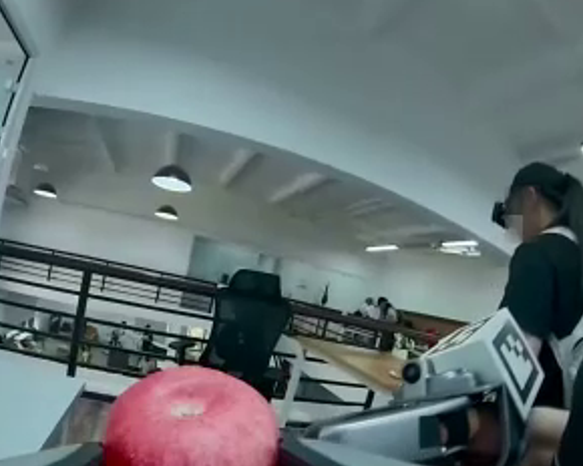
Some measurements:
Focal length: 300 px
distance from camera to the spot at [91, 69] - 191 cm
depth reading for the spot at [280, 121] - 251 cm
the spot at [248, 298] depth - 192 cm
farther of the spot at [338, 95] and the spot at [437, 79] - the spot at [437, 79]
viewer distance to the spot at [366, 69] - 304 cm
